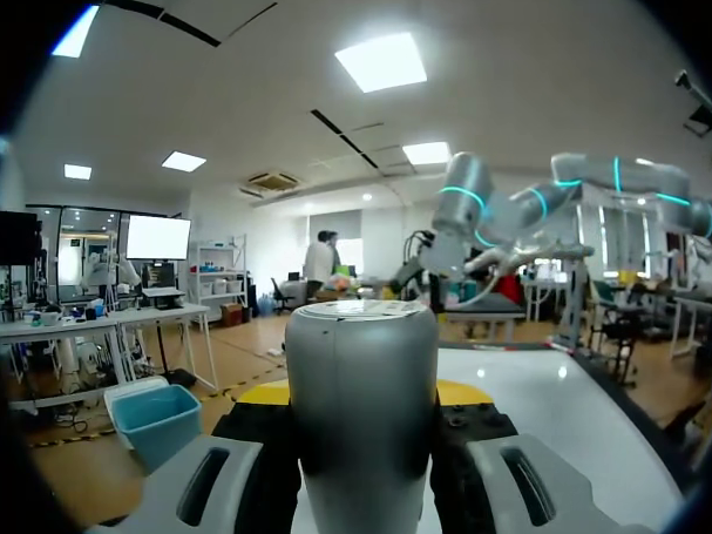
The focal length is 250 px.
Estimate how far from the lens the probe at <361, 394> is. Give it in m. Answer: 0.07 m
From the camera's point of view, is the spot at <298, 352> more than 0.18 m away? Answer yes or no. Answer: No
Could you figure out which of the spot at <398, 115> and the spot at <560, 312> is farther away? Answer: The spot at <560, 312>
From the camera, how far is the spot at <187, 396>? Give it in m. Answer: 1.06 m
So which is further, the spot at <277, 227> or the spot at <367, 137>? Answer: The spot at <277, 227>
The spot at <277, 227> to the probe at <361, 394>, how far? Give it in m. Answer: 5.97 m
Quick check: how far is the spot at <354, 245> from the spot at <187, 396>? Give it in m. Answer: 4.61 m
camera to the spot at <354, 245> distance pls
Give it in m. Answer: 5.40 m
